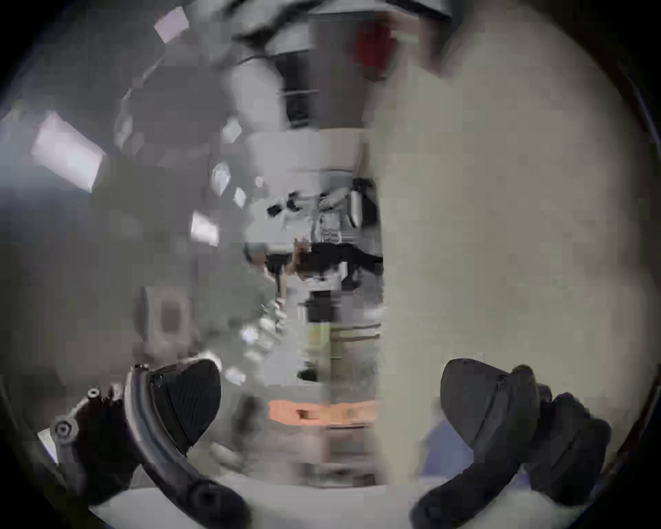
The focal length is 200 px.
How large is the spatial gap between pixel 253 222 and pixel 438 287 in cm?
616.4

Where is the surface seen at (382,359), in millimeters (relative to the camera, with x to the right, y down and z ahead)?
(301, 545, 1027)

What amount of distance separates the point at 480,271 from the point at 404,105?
647 mm

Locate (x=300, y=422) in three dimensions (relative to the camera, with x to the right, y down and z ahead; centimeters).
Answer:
(-116.2, 609.8, 593.6)

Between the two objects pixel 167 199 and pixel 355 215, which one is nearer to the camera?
pixel 355 215

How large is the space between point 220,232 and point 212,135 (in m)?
5.47

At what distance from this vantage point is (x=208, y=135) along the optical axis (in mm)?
1046

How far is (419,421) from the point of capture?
51.4cm

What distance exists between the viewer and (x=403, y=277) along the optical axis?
80.7 cm

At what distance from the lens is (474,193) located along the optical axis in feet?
1.14

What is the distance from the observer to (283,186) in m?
3.74

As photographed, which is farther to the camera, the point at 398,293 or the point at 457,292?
the point at 398,293

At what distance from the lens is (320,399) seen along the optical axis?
6025 mm

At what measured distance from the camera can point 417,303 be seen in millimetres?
678

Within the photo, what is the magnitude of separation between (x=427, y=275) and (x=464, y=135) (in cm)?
44.2

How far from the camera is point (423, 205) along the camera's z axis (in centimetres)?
59.3

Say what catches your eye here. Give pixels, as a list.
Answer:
- green desk cloth [501, 215]

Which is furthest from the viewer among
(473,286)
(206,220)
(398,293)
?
(206,220)
